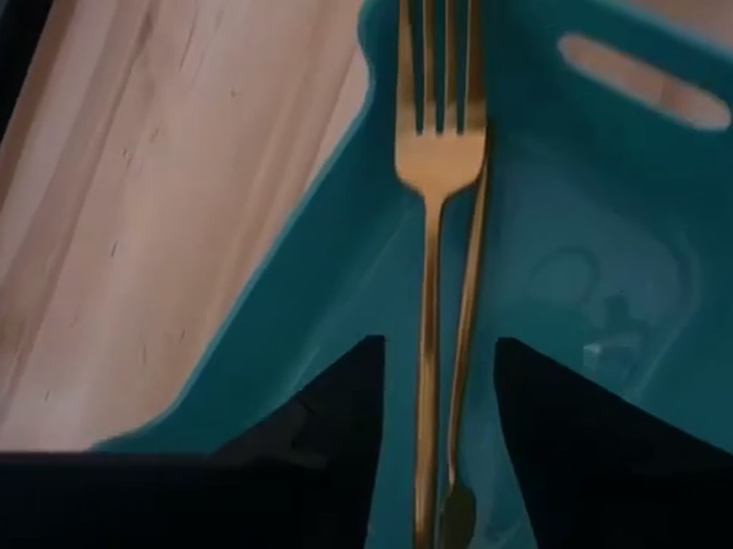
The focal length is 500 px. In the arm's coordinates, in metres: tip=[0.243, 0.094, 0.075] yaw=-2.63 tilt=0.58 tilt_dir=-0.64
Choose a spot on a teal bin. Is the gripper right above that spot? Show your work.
Teal bin: pixel (686, 264)
Going straight down, the gripper lands at: (487, 365)
Offset right in the picture ≈ 0.072 m
Offset up in the picture ≈ 0.035 m
Picture right, in the arm's axes = (cos(yaw), sin(yaw)) = (cos(-2.63), sin(-2.63)) = (-0.872, -0.490)
Picture up, in the arm's axes = (-sin(yaw), cos(yaw)) = (0.490, -0.872)
Move = offset right · picture right + offset up · picture up = 0.072 · (-0.872, -0.490) + 0.035 · (0.490, -0.872) = (-0.046, -0.066) m
New position = tip + move = (0.243, 0.094) + (-0.046, -0.066) = (0.197, 0.028) m
Distance to move = √((-0.046)² + (-0.066)²) = 0.080 m
Lined up (within 0.02 m)? 0.080 ≥ 0.02, so no
